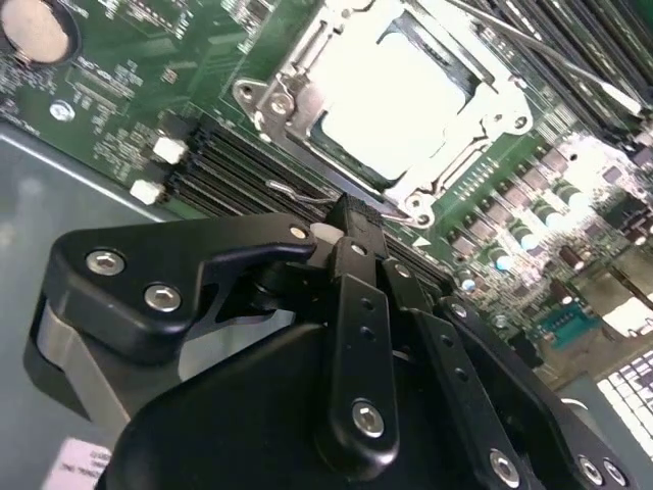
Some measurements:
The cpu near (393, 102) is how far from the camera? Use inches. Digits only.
5.9
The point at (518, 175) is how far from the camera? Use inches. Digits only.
6.8
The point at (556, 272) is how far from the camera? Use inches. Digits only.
8.2
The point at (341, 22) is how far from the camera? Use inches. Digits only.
5.3
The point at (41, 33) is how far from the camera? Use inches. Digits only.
5.2
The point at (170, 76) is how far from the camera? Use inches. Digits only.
5.8
